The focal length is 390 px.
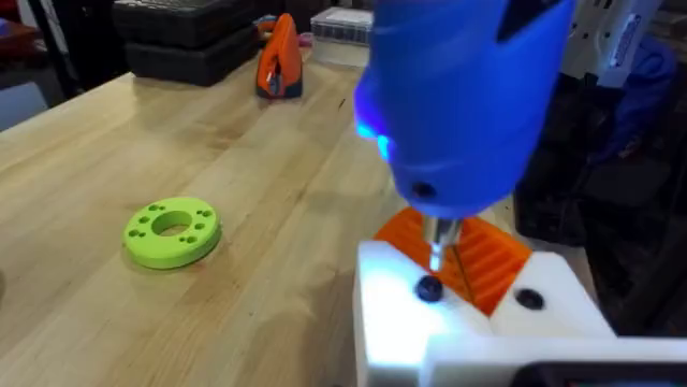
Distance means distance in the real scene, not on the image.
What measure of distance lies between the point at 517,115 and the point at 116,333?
0.337 meters

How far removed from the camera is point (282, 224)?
16.74 inches

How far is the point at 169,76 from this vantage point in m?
0.712

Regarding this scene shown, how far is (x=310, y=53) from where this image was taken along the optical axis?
88.7cm

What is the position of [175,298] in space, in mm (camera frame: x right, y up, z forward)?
(-144, -88, 341)

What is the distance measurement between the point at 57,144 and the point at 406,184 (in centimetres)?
59.1

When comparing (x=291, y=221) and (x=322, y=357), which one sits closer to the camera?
(x=322, y=357)

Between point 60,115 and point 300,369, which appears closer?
point 300,369

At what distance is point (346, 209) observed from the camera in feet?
1.478

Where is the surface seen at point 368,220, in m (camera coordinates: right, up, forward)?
(0.032, -0.026, 0.437)

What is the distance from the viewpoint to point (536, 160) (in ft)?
1.494

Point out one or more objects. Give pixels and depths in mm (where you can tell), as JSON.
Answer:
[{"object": "green disc", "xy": [172, 230], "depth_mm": 405}, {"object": "dark screw", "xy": [428, 289]}]

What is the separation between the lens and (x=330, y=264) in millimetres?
381

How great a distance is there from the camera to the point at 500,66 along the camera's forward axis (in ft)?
0.265

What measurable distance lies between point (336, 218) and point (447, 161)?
34.4 cm

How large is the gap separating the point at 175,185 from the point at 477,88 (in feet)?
1.476

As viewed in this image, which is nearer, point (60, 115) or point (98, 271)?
point (98, 271)

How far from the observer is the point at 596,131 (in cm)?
39.4
